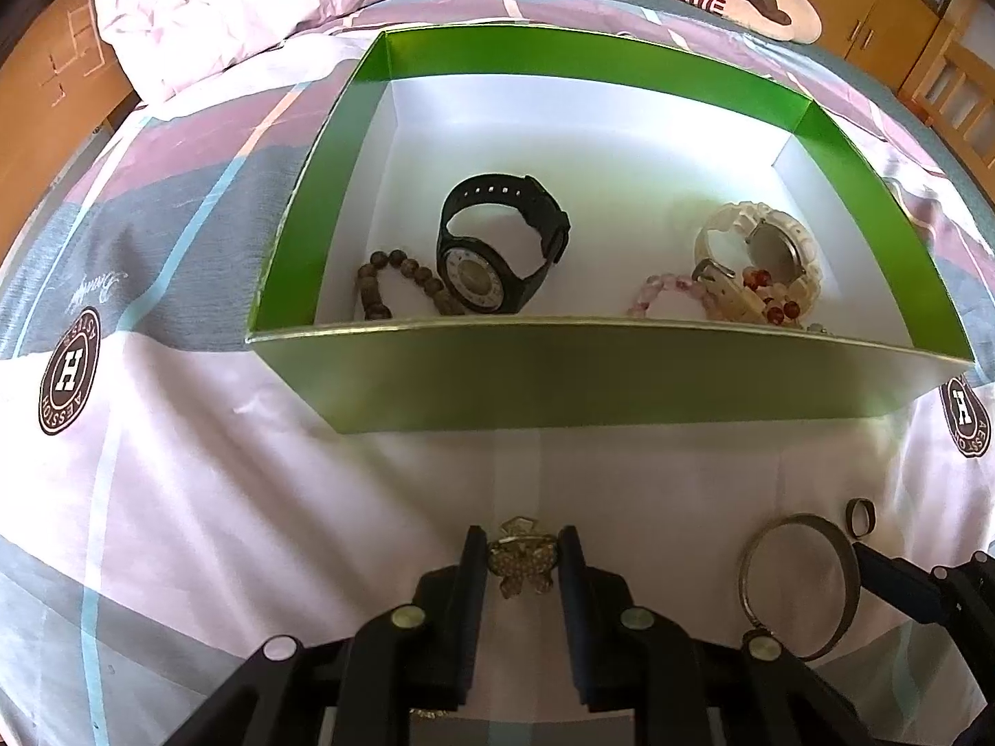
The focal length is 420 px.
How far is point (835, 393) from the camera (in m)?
0.13
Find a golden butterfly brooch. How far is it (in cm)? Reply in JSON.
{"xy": [520, 568], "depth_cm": 12.6}
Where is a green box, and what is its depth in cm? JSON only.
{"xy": [589, 400], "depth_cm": 13.0}
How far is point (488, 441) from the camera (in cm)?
15.0
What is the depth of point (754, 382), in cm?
12.0
